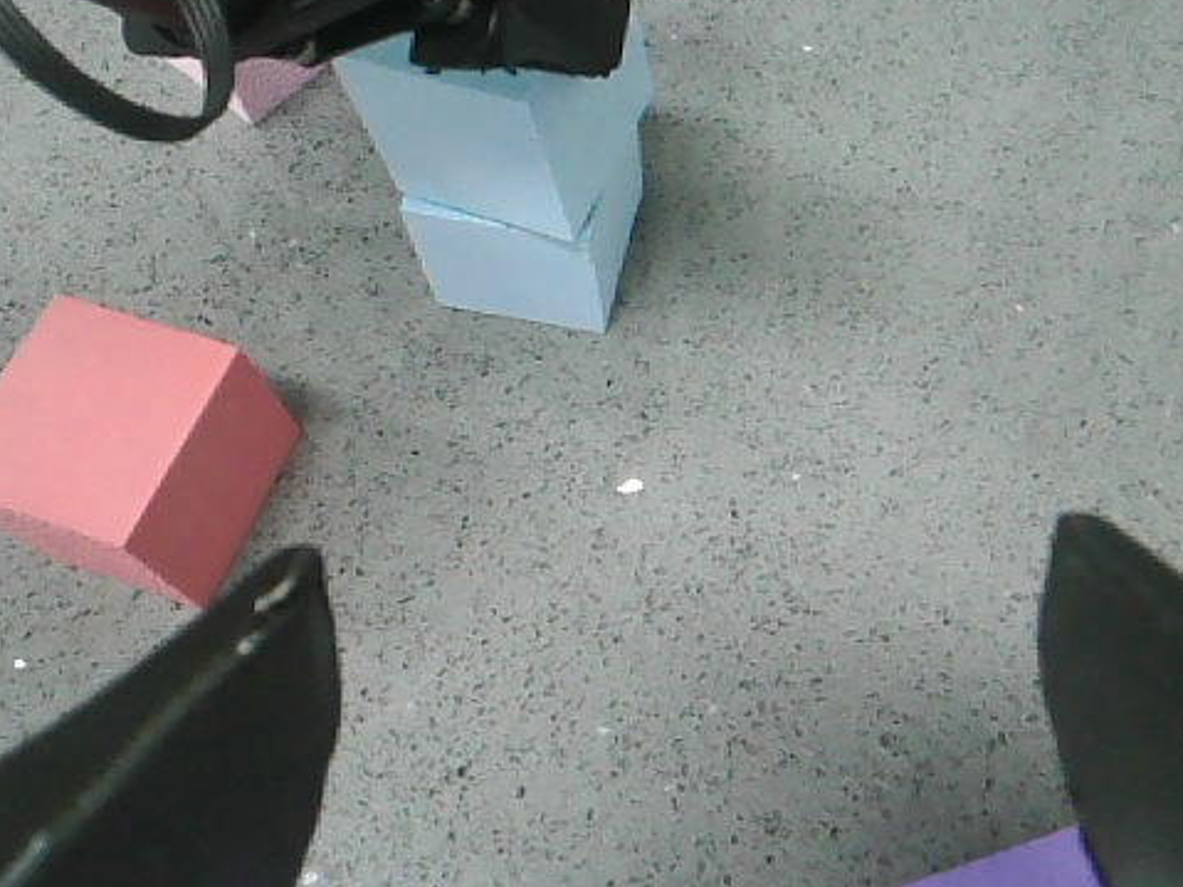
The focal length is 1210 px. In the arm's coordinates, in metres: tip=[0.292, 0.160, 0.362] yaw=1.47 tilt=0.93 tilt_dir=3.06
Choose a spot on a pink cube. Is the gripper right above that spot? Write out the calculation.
Pink cube: pixel (127, 443)
Spot straight below the gripper: below the image
Gap right in the image ≈ -0.161 m
Gap up in the image ≈ 0.111 m
Image right, in the arm's axes = (cos(yaw), sin(yaw)) = (cos(1.47), sin(1.47)) = (0.101, 0.995)
Image up, in the arm's axes = (-sin(yaw), cos(yaw)) = (-0.995, 0.101)
Move = gap right × image right + gap up × image up = -0.161 × (0.101, 0.995) + 0.111 × (-0.995, 0.101) = (-0.127, -0.149) m
Goal = tip + move = (0.292, 0.160) + (-0.127, -0.149) = (0.165, 0.011) m
Length of the move = √((-0.127)² + (-0.149)²) = 0.196 m
Lined up (within 0.02 m)? 0.196 ≥ 0.02, so no
